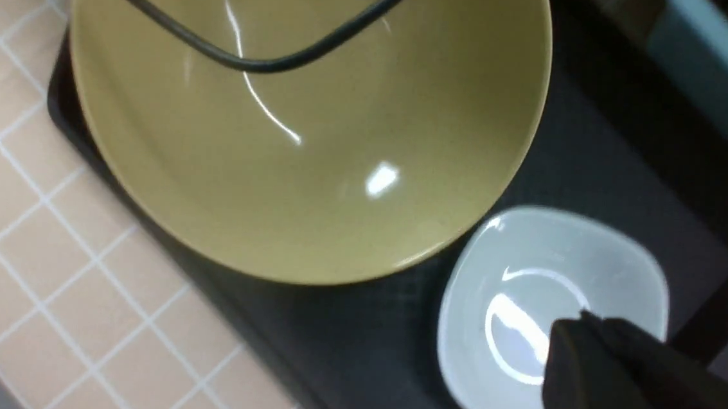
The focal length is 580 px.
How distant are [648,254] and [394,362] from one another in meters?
0.178

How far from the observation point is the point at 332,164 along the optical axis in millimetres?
329

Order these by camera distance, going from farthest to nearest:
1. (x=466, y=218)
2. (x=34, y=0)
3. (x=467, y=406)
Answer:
1. (x=34, y=0)
2. (x=467, y=406)
3. (x=466, y=218)

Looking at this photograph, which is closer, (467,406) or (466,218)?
(466,218)

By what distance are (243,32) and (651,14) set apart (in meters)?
0.275

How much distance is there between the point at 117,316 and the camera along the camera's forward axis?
352 mm

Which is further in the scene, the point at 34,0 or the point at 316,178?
the point at 34,0

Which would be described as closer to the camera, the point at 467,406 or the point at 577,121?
the point at 467,406

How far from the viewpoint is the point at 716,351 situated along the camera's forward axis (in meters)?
0.340

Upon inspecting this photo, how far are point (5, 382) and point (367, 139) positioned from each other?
0.252 meters

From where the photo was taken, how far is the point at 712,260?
0.375 meters

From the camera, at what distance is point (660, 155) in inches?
15.14

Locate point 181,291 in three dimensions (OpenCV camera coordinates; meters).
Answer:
(-0.111, 0.053, 0.356)

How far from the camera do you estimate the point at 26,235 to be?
0.357 m

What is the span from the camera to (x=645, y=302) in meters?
0.337

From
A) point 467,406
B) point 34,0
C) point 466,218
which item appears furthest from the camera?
point 34,0

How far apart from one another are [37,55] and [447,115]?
262 millimetres

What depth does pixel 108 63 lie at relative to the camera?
0.912ft

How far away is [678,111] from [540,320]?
0.553ft

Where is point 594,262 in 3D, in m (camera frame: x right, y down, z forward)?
(0.138, 0.035, 0.347)

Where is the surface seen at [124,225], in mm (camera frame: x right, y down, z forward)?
(-146, 13, 361)

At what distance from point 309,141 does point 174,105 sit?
7.6 centimetres

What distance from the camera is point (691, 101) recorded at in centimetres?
37.7
